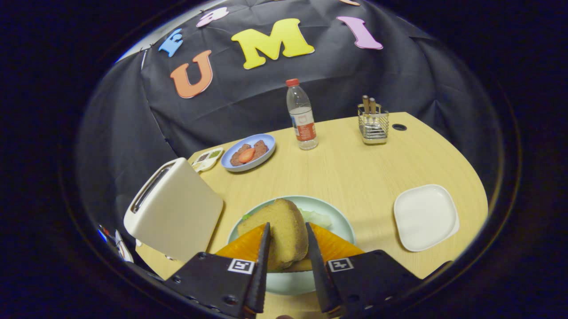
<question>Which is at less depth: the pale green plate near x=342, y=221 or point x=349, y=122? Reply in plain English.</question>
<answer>For the pale green plate near x=342, y=221 versus point x=349, y=122, closer to the camera is the pale green plate near x=342, y=221.</answer>
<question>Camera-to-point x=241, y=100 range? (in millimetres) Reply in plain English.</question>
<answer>The estimated depth of point x=241, y=100 from the camera is 650 mm.</answer>
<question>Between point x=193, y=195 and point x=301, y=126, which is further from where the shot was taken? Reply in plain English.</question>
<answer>Depth comparison of point x=301, y=126 and point x=193, y=195: the farther is point x=301, y=126.</answer>
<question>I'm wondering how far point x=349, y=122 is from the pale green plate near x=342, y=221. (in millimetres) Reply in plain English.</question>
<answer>The actual distance between the pale green plate near x=342, y=221 and point x=349, y=122 is close to 468 mm.</answer>
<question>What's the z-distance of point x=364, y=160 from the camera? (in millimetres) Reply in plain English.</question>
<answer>From the viewpoint of this photo, point x=364, y=160 is 324 mm away.</answer>
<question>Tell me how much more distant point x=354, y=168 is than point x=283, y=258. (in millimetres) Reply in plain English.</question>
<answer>The depth of point x=354, y=168 exceeds that of point x=283, y=258 by 217 mm.</answer>
